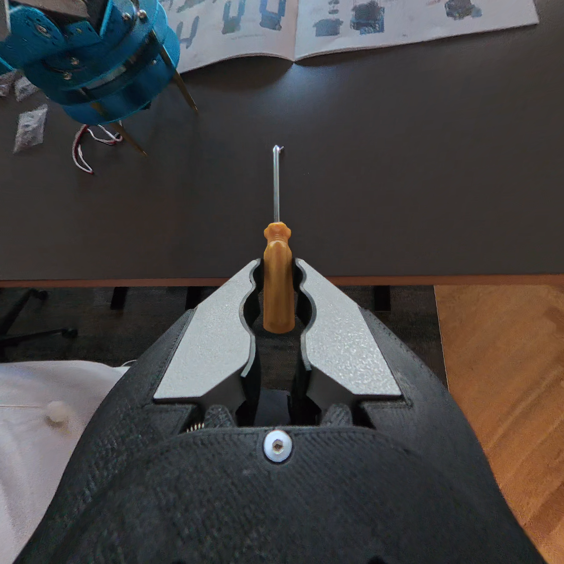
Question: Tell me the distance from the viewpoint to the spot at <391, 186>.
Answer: 19.0 cm

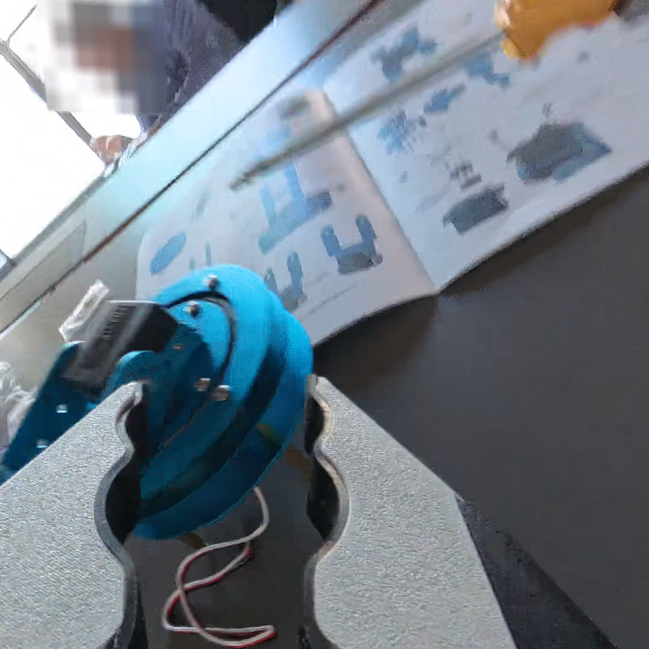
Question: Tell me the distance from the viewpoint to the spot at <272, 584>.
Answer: 22.3 cm

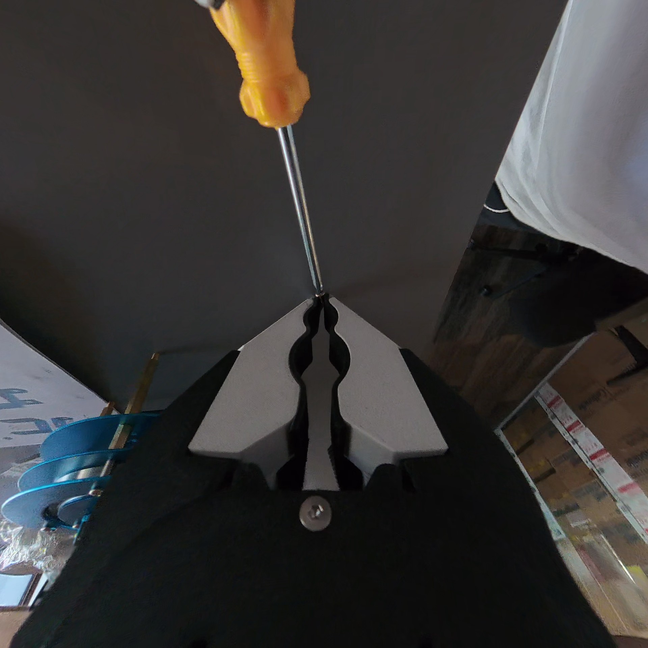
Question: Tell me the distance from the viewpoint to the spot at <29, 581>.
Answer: 341.4 cm

